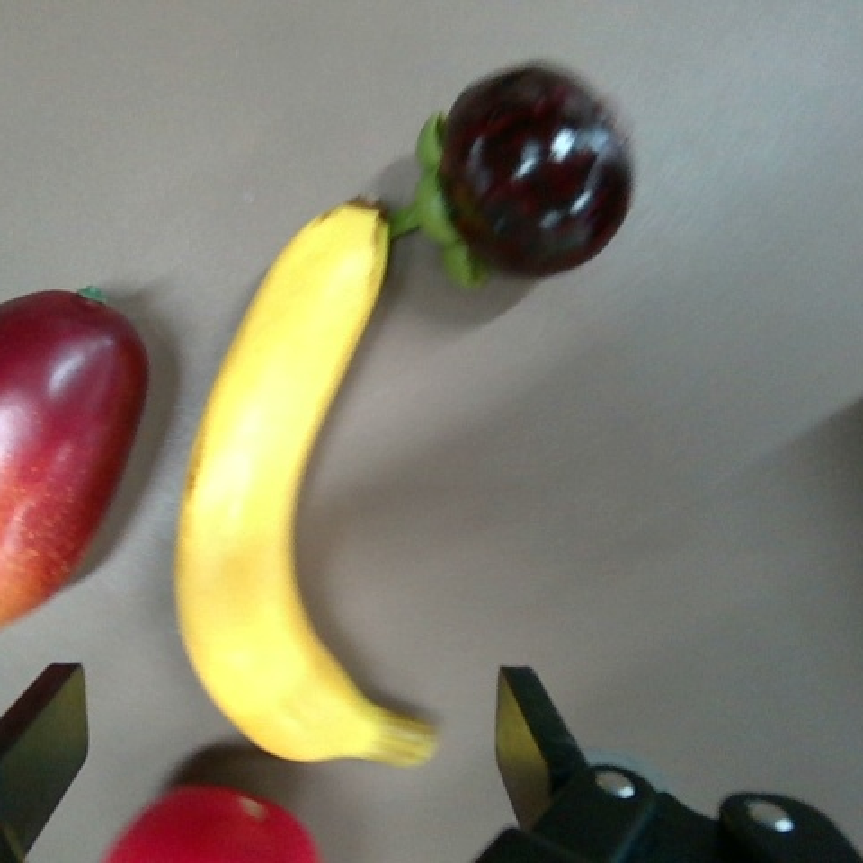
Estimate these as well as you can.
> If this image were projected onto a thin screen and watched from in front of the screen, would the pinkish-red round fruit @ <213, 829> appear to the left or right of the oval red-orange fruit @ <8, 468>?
right
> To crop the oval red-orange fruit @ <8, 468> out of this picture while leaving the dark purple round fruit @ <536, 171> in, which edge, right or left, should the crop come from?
left
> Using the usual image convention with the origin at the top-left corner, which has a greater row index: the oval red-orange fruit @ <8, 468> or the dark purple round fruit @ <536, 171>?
the oval red-orange fruit
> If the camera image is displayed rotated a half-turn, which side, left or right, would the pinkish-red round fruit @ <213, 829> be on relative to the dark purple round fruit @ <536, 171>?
right
